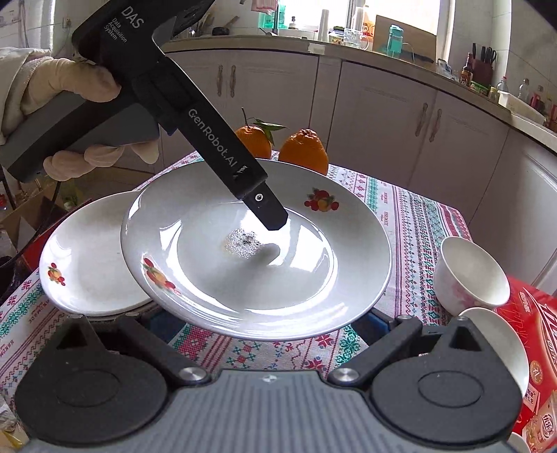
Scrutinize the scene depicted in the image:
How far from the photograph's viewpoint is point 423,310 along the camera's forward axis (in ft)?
0.80

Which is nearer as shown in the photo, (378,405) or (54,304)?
(378,405)

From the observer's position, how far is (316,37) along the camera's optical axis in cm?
107.7

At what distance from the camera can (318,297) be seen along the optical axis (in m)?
0.15

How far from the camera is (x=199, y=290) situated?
138 millimetres

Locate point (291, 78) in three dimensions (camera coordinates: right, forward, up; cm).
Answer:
(8.7, 87.4, 62.6)

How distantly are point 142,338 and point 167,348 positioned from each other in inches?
0.41

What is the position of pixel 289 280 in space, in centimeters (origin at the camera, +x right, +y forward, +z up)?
(1.2, 16.0, -2.6)

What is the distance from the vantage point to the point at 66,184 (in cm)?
93.7

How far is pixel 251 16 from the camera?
108.5 centimetres

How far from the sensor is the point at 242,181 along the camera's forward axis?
0.13m

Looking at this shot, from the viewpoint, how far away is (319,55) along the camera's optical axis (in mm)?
782

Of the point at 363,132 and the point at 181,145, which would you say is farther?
the point at 181,145

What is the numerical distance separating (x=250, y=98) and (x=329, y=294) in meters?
1.04

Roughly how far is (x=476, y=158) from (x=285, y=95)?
0.84 metres

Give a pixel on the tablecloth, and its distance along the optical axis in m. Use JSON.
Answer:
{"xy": [411, 223], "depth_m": 0.377}

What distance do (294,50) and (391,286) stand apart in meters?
0.91

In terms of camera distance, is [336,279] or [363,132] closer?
[336,279]
